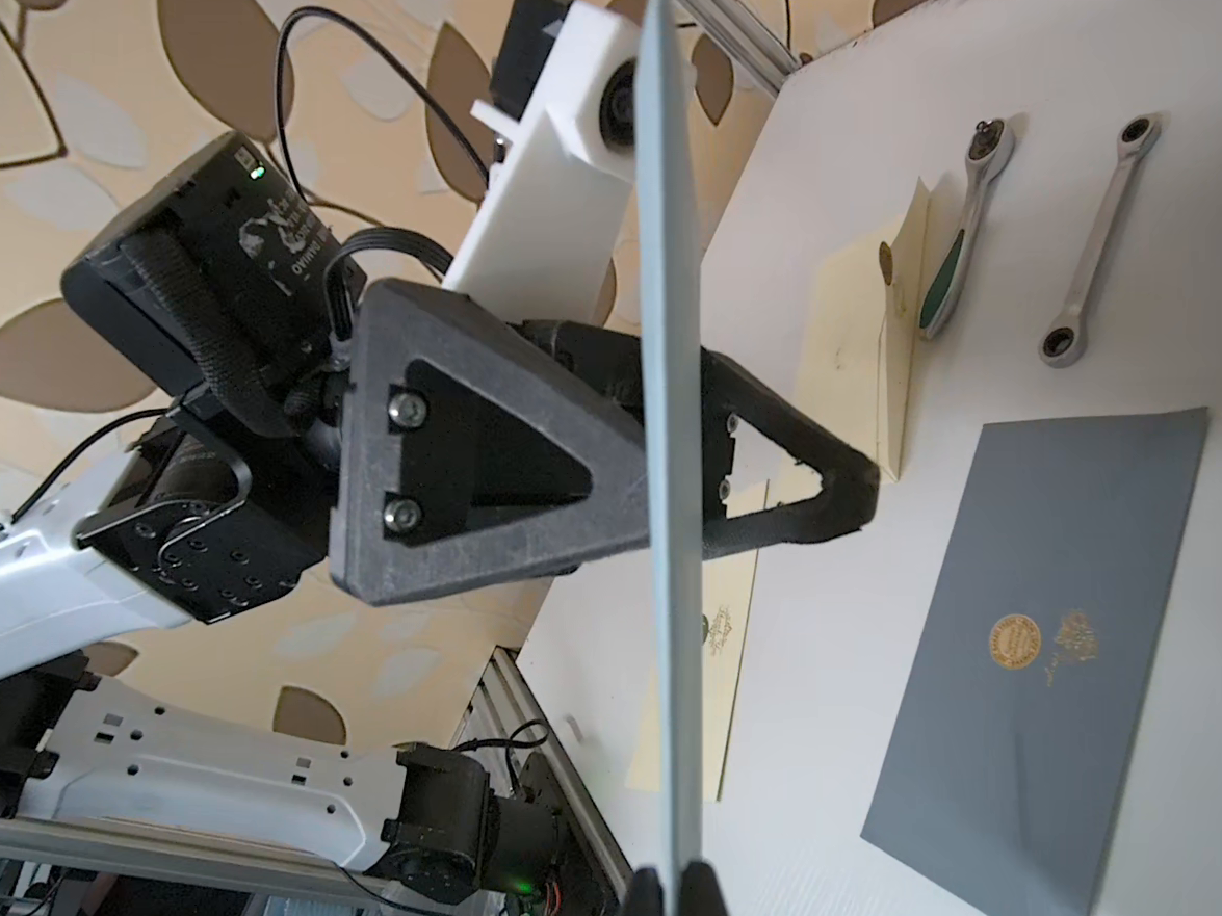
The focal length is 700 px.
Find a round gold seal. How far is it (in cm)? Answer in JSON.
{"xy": [1014, 639], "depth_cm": 33.2}
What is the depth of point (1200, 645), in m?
0.271
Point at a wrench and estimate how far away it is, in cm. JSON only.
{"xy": [1062, 345], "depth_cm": 37.1}
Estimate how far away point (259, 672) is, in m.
0.745
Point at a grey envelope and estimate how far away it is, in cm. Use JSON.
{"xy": [1014, 730], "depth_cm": 31.5}
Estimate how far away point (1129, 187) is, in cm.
37.2
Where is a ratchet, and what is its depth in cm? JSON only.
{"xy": [993, 141], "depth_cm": 45.9}
